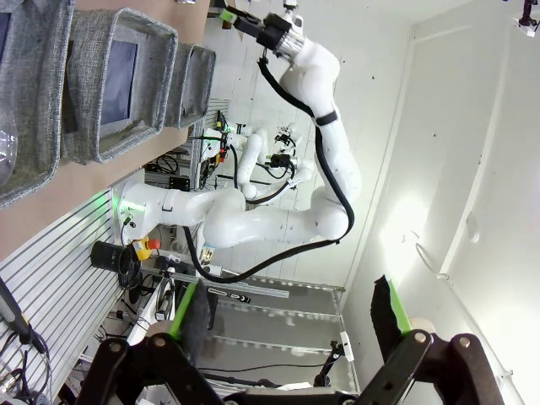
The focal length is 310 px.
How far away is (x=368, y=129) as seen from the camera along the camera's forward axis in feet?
11.42

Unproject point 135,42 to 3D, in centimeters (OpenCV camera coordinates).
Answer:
(-27.1, -32.3, 49.9)

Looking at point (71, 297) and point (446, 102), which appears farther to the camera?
point (446, 102)

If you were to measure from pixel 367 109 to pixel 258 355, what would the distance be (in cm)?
308.9

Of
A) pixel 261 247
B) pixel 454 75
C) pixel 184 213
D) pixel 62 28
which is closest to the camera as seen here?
pixel 62 28

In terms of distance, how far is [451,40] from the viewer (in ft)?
7.20

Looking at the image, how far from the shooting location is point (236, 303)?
150.89 inches

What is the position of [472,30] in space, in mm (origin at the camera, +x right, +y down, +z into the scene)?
(1650, -1463, 1850)

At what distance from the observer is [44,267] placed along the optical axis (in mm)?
527

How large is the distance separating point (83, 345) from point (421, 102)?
10.964 ft

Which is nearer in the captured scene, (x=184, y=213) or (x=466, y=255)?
(x=184, y=213)

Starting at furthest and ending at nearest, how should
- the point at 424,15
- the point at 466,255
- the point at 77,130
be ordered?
the point at 424,15 > the point at 466,255 > the point at 77,130

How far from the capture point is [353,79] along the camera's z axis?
3275 millimetres

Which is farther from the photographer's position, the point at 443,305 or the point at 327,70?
the point at 443,305

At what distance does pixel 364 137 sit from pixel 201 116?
2960mm

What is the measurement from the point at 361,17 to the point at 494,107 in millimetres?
2110

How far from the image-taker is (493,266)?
5.066 feet

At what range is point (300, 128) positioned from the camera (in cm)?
351.0

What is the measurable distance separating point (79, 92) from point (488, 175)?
2209mm

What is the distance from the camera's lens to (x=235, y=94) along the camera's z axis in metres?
3.38

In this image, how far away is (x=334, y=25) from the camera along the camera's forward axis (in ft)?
10.00

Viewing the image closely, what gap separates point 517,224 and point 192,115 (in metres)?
1.79

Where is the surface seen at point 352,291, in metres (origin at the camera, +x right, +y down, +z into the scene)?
(1.116, 1.198, 4.130)
